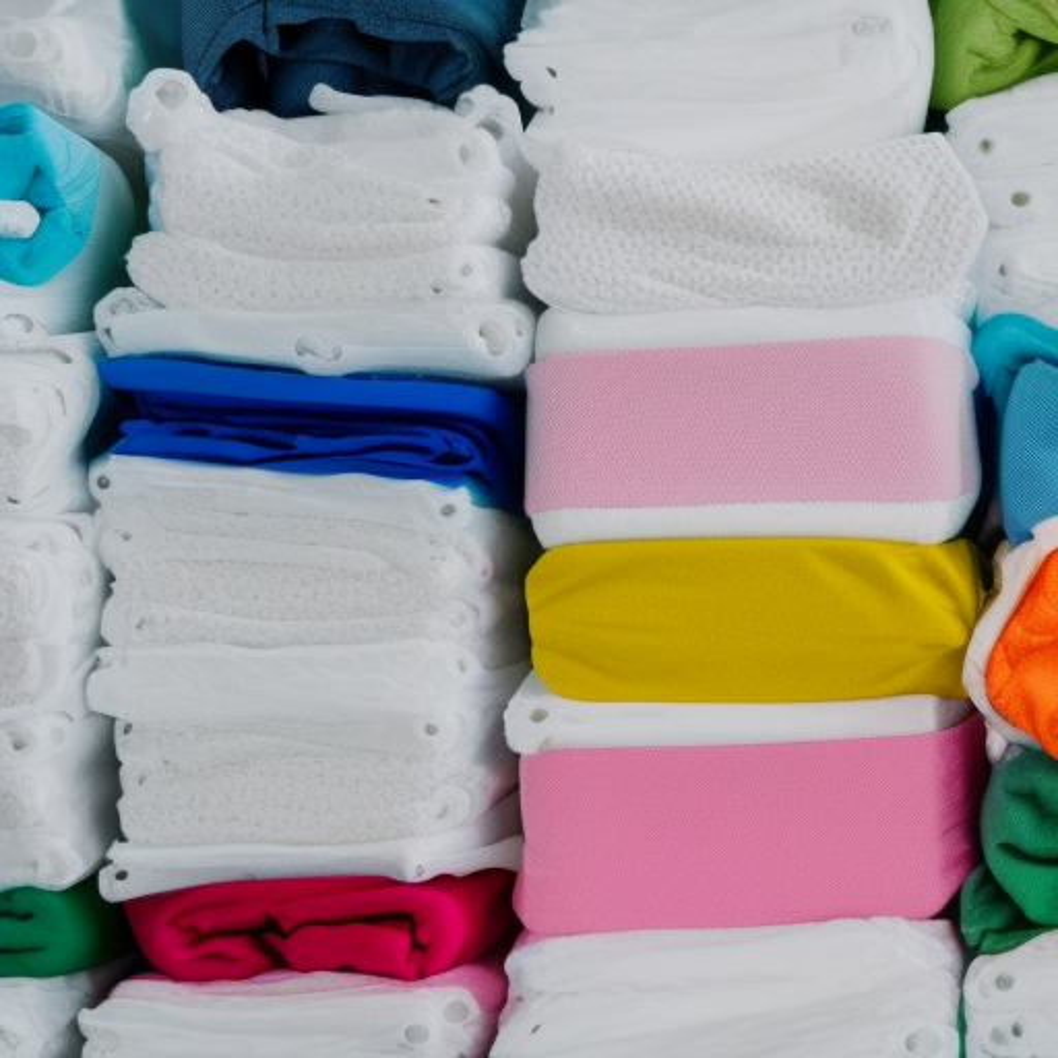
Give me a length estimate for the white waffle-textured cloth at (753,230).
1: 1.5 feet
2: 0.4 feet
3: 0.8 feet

3

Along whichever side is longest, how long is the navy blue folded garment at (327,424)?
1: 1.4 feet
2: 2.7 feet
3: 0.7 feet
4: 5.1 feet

3

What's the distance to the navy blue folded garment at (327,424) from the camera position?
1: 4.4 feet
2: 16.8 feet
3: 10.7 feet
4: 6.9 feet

1

